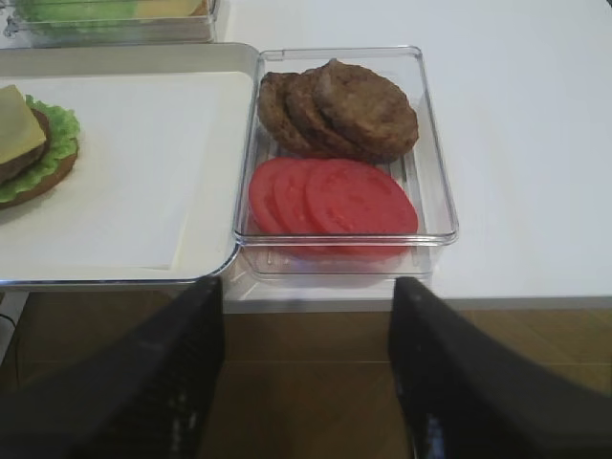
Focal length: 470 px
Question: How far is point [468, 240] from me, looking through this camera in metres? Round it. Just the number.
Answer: 0.33

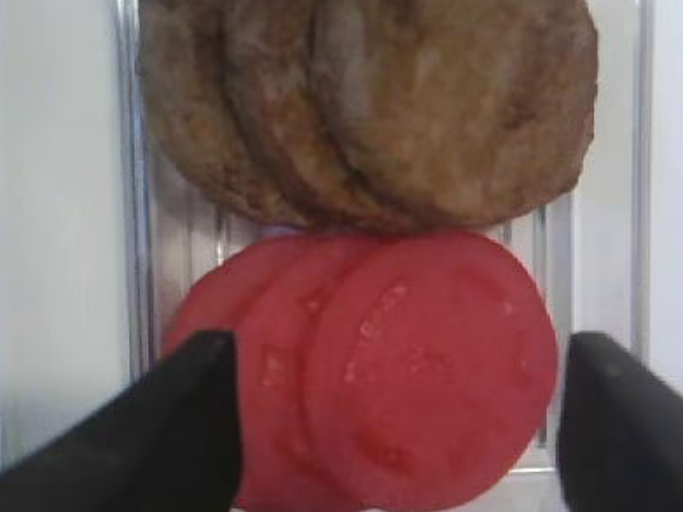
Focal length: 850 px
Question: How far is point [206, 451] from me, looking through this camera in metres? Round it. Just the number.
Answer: 0.11

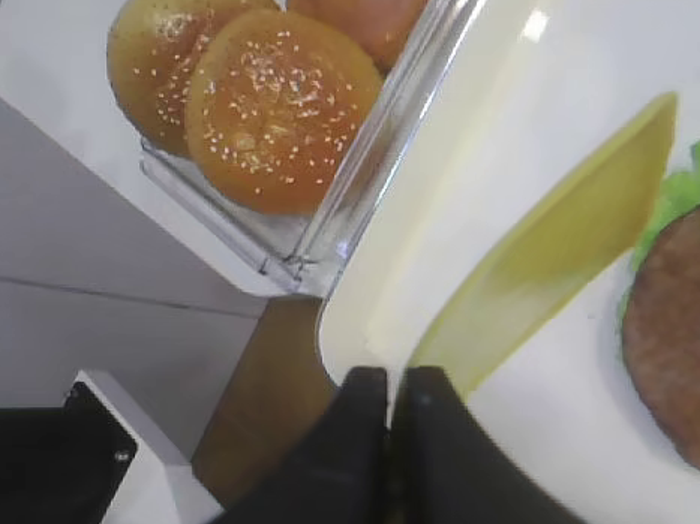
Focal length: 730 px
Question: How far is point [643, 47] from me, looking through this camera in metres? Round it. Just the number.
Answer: 0.28

